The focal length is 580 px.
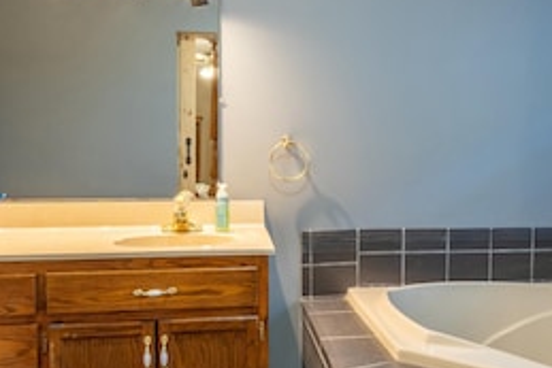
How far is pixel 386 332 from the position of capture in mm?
1754

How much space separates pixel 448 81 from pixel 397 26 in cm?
31

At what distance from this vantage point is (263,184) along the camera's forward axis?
2.35 meters

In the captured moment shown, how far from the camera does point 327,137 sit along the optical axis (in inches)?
92.3

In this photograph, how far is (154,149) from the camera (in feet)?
7.57

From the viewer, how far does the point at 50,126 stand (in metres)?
2.28

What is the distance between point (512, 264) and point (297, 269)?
0.93 m

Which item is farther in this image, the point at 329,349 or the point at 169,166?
the point at 169,166

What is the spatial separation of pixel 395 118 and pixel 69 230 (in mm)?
1326

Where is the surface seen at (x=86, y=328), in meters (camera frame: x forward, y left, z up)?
(1.81, 0.55, -0.44)

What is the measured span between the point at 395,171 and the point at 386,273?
1.40 ft

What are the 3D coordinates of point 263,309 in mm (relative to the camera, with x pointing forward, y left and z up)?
(1875, 30, -403)

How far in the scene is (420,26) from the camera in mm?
2331

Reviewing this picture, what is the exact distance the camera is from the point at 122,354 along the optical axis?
6.01 feet

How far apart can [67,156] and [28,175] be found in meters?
0.15

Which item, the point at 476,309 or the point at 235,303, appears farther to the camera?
the point at 476,309

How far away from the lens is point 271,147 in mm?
2336

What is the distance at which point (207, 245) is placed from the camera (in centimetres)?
196

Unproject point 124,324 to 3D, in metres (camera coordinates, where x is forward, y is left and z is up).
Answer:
(1.83, 0.45, -0.43)

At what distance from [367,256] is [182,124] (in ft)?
2.98

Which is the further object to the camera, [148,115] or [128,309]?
[148,115]
